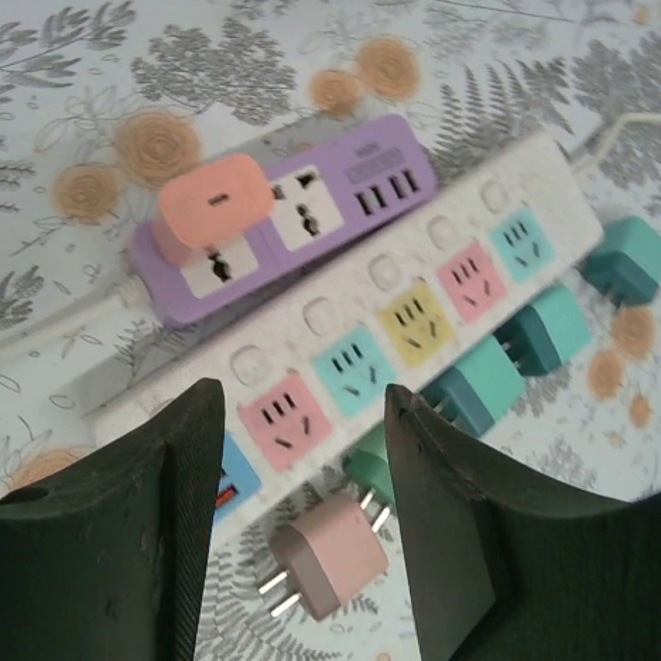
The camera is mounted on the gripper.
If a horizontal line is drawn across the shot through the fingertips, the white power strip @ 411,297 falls above it.
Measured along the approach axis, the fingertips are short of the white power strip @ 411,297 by 11.1 centimetres.
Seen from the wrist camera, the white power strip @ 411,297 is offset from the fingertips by 5.5 centimetres to the right.
